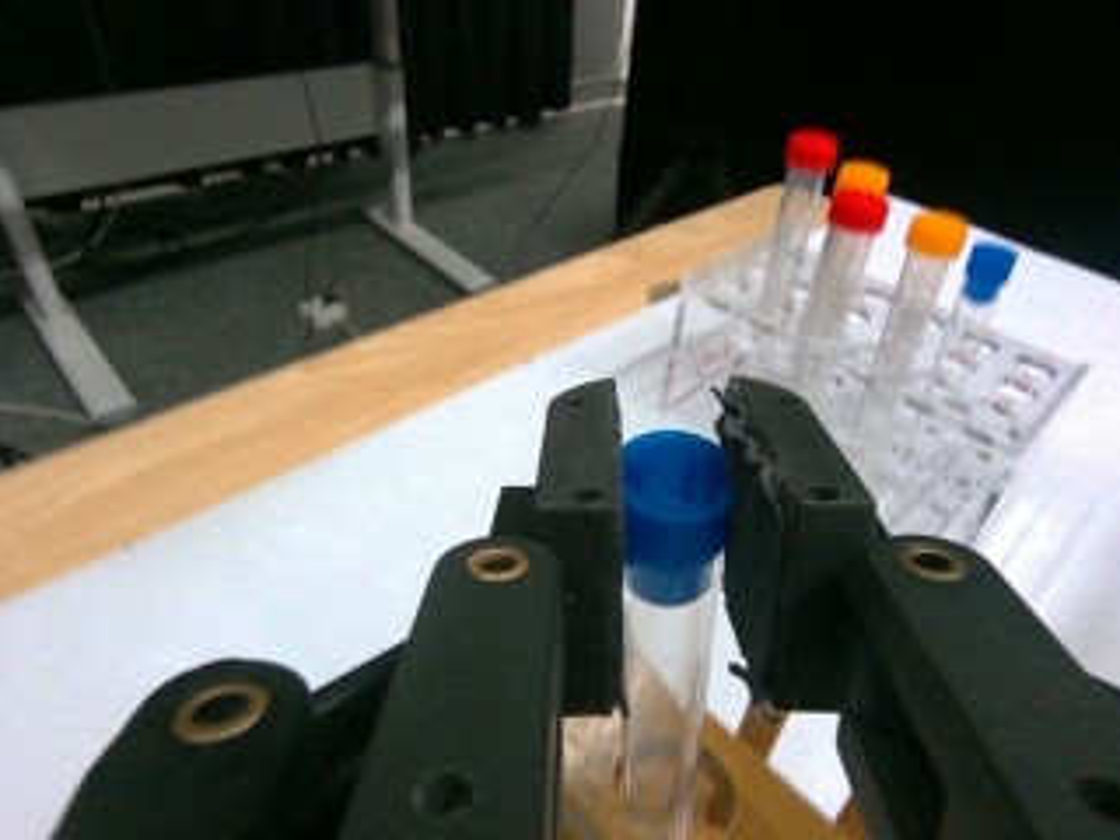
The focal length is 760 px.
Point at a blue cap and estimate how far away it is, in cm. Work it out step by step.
Pixel: (677, 488)
Endpoints: (677, 432), (677, 603)
Apparent size = 603 - 432 = 171 px
Real size ≈ 2.2 cm
Distance = focal length * real size / apparent size = 760 * 2.2 / 171 = 9.8 cm
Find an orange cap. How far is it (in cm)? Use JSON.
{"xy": [939, 229], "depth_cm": 28.5}
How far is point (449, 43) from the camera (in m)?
2.21
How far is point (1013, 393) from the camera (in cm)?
29.6
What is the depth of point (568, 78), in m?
2.60
